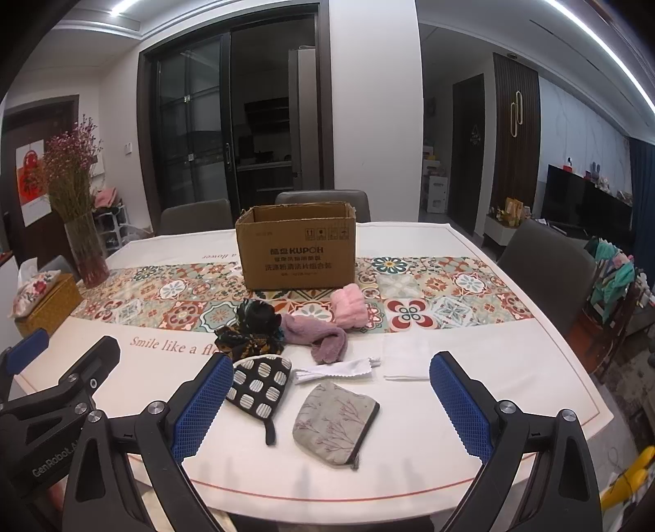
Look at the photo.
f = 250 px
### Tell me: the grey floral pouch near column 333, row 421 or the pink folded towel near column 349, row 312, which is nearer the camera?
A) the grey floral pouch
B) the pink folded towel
A)

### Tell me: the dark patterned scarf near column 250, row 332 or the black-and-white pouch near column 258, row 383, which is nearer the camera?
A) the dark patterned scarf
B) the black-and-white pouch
B)

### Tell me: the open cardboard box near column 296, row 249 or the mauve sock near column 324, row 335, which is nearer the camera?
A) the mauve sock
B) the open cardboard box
A)

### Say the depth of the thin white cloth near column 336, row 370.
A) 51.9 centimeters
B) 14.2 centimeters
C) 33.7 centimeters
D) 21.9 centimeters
C)

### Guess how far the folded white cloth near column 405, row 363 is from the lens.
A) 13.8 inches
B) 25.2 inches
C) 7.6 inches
A)

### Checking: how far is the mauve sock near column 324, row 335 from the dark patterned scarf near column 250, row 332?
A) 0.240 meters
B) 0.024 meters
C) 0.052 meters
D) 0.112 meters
D)

